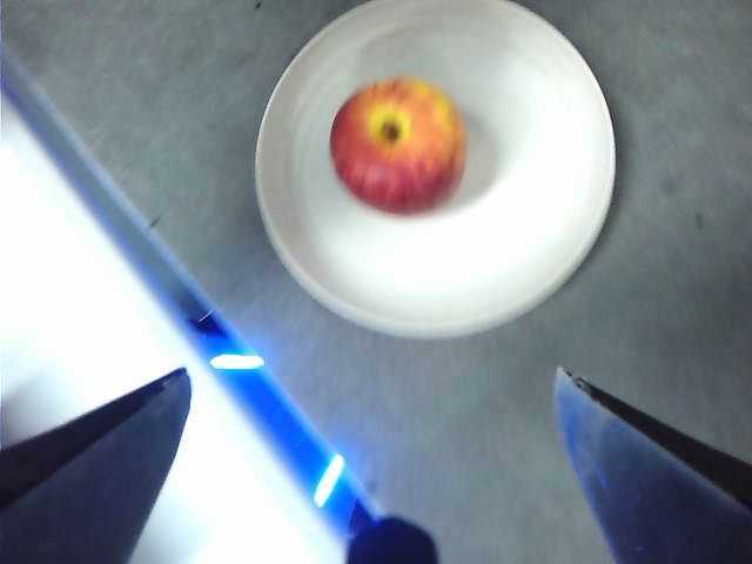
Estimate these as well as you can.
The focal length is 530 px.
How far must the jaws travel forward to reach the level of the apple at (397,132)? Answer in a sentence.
Projected onto the approach axis, the distance from the fingertips to the apple at (397,132) comes to 14.8 centimeters.
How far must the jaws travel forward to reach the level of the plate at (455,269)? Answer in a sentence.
Projected onto the approach axis, the distance from the fingertips to the plate at (455,269) comes to 17.5 centimeters.
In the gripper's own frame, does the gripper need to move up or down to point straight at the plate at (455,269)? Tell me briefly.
Shift down.
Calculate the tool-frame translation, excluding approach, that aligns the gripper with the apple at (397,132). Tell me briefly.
It's 0.6 centimeters right and 4.7 centimeters up.
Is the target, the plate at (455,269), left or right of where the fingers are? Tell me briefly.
The plate at (455,269) is positioned to the gripper's right.
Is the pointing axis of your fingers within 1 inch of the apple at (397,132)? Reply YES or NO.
NO
